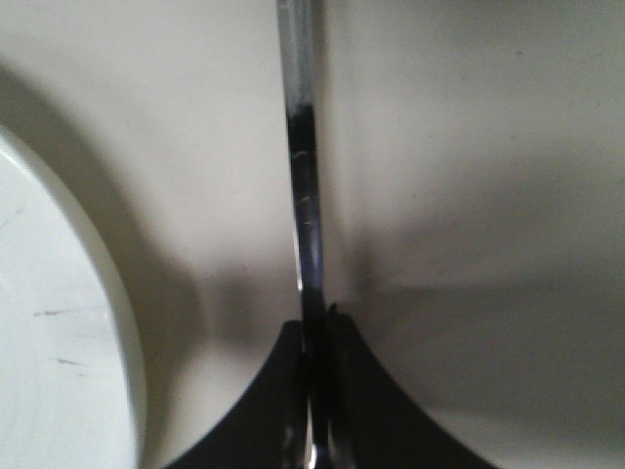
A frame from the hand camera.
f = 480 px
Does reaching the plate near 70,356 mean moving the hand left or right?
Left.
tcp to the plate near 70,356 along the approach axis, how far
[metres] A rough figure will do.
About 0.02 metres.
